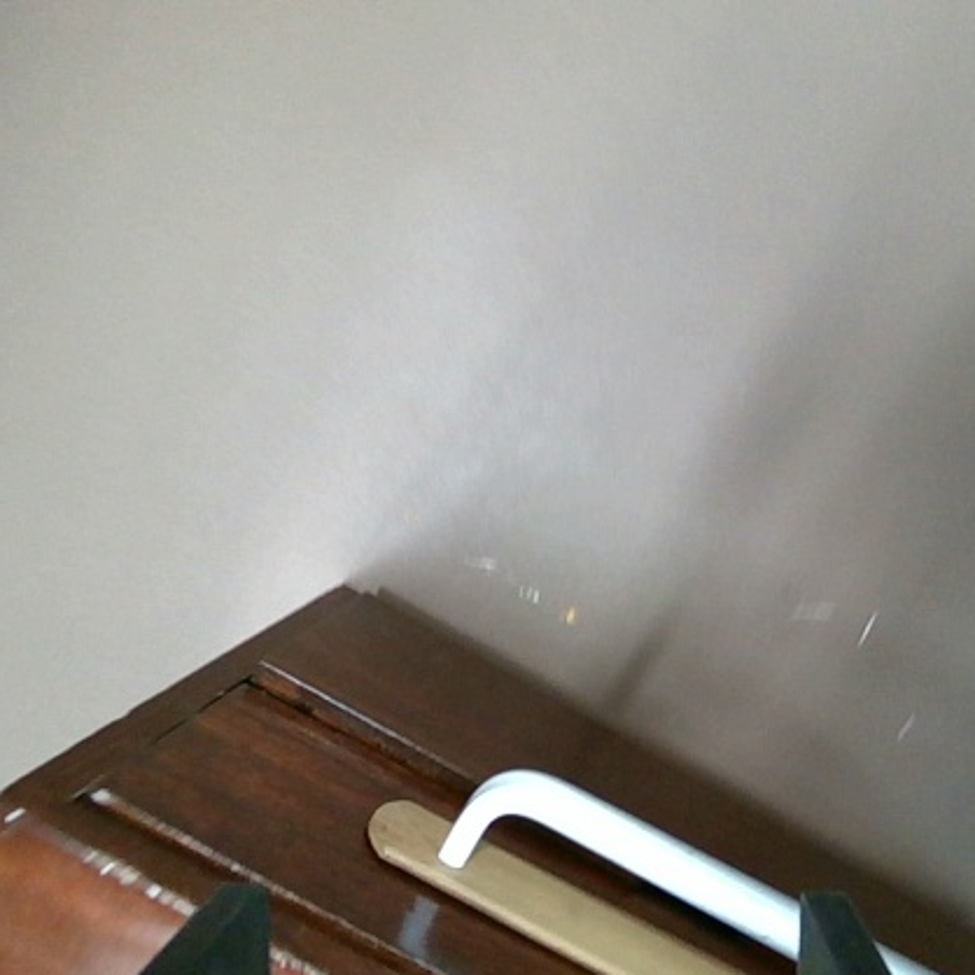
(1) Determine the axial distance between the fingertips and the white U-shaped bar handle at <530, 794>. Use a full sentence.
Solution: Along the gripper's pointing direction, the white U-shaped bar handle at <530, 794> lies ahead of the fingertips by 7.4 cm.
